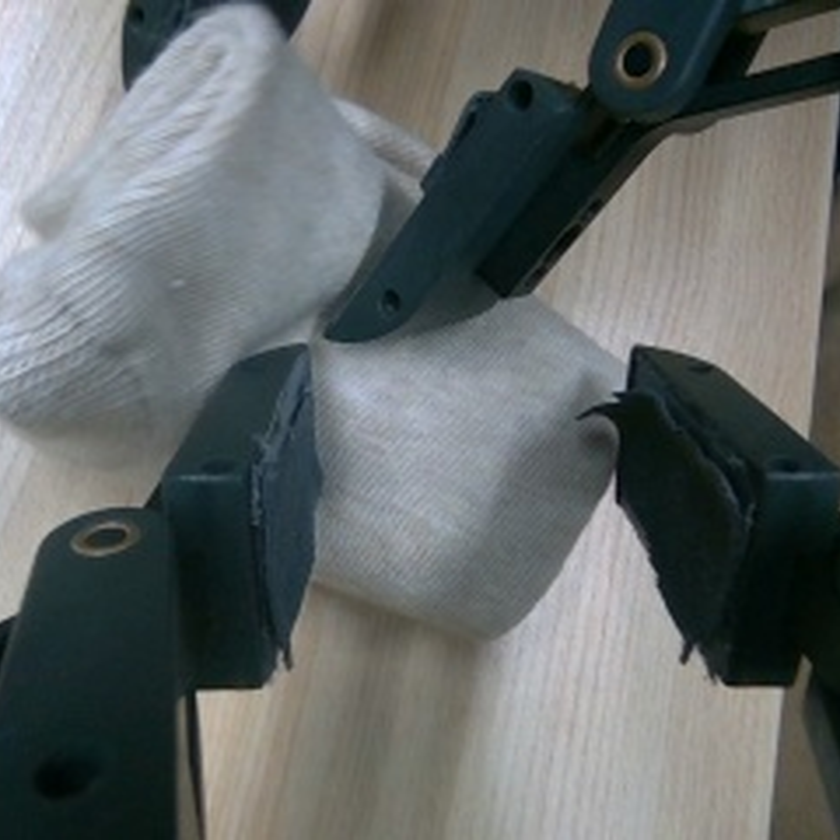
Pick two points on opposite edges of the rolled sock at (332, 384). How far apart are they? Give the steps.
Actual span ~ 7.7 cm
Endpoints: (71, 163), (554, 573)
Span in pixels = sqrt((554 - 71)**2 + (573 - 163)**2) = 634 px
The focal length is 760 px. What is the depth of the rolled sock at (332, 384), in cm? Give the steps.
Depth = focal length * actual span / span in pixels = 760 * 7.7 / 634 = 9.2 cm
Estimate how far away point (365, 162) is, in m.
0.093
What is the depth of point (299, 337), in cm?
9.1
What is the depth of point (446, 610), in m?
0.105
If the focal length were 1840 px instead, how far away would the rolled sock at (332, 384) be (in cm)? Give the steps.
Depth = focal length * actual span / span in pixels = 1840 * 7.7 / 634 = 22.3 cm
